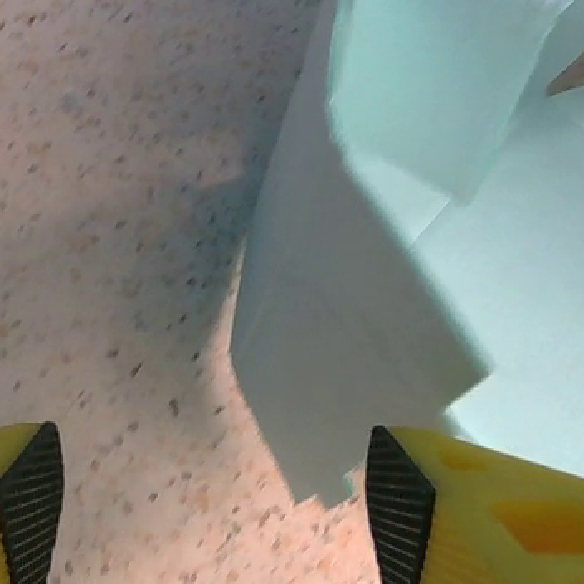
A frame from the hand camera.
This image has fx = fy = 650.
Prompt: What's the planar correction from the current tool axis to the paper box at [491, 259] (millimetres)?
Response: 95 mm right; 39 mm down

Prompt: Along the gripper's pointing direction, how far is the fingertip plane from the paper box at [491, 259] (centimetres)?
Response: ~12.5 cm

